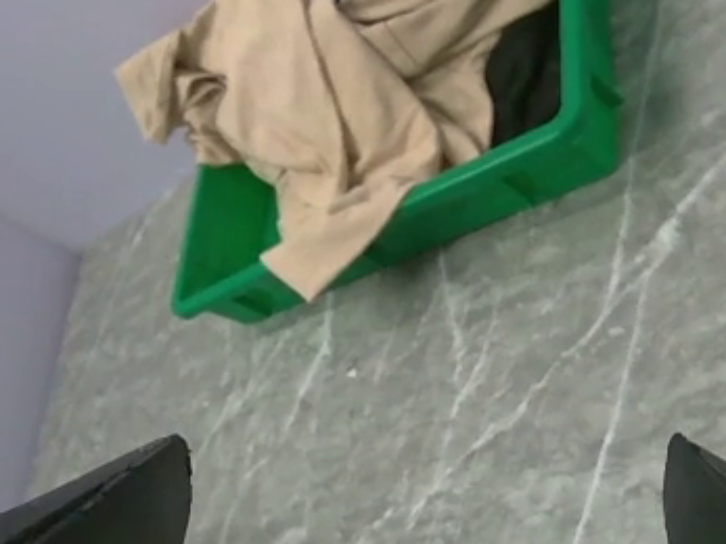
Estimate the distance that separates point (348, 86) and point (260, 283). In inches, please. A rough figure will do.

As the crow flies, point (348, 86) to point (260, 283) is 6 in.

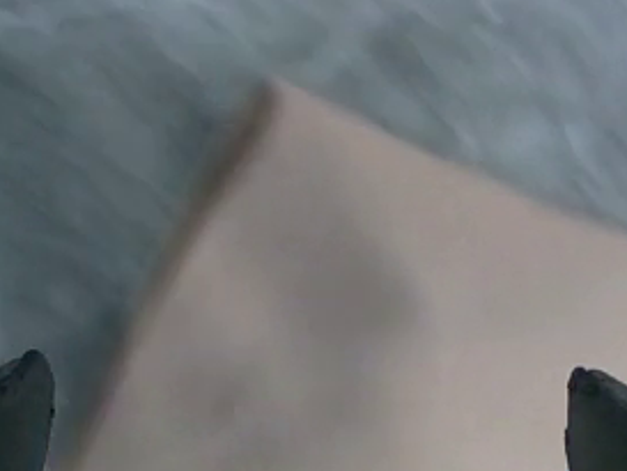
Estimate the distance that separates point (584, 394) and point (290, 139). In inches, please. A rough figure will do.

As the crow flies, point (584, 394) to point (290, 139) is 4 in.

